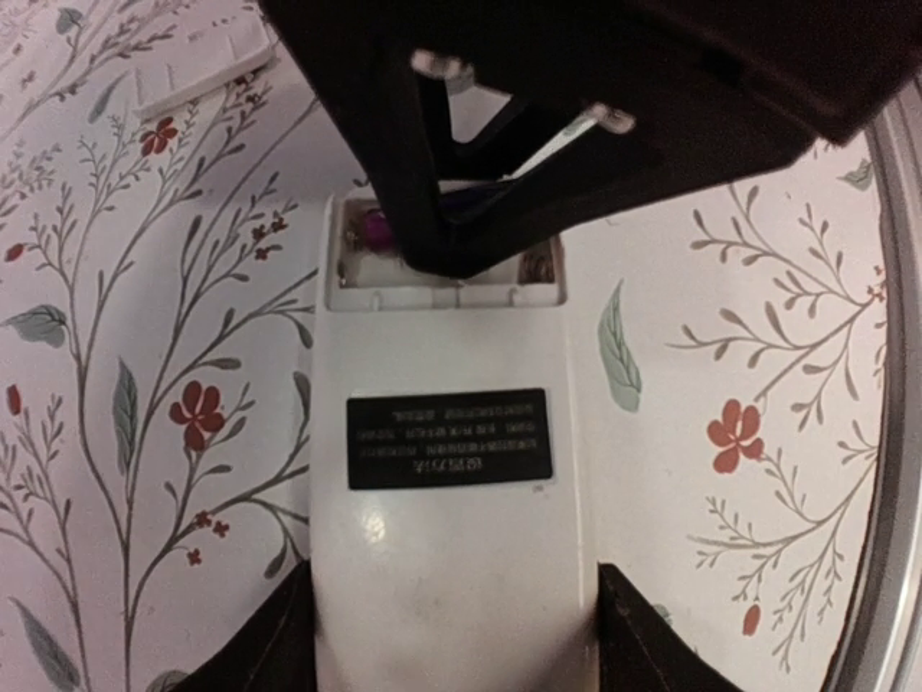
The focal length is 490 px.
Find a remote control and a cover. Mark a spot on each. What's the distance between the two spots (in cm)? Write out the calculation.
Remote control: pixel (450, 577), depth ≈ 7.8 cm
Cover: pixel (200, 65), depth ≈ 12.9 cm
Offset in the image plane ≈ 15.4 cm
Depth offset = 12.9 − 7.8 = 5.1 cm
Total distance = √(offset in the image plane² + depth offset²) = √(15.4² + 5.1²) = 16.2 cm
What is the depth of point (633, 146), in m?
0.06
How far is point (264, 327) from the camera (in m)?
0.11
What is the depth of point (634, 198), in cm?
7.0
